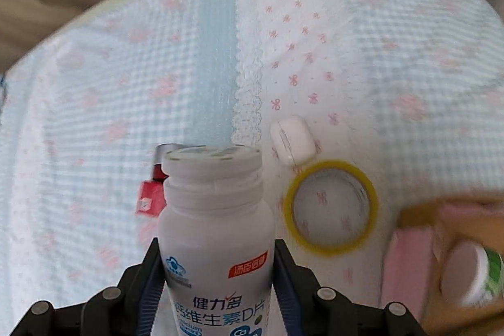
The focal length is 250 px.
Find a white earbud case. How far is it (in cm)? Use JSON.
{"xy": [291, 140], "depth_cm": 26.8}
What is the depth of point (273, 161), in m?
0.283
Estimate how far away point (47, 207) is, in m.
0.402
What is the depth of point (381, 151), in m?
0.236
